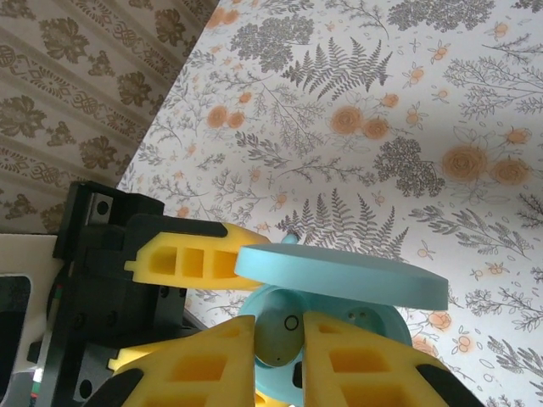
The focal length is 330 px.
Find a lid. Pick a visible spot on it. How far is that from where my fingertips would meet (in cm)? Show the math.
Where the fingertips would meet: pixel (278, 329), depth ≈ 9.3 cm
Lid: pixel (319, 270), depth ≈ 7.8 cm
Forward = object depth − fingertip depth = 7.8 − 9.3 = -1.5 cm
Right of the fingertips ≈ 1.0 cm
Down from the fingertips ≈ -2.0 cm
Total distance = √(forward² + right² + down²) = √((-1.5)² + 1.0² + (-2.0)²) = 2.7 cm
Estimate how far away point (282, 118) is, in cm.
47.3
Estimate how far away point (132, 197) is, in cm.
17.1
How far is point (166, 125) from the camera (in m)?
0.588
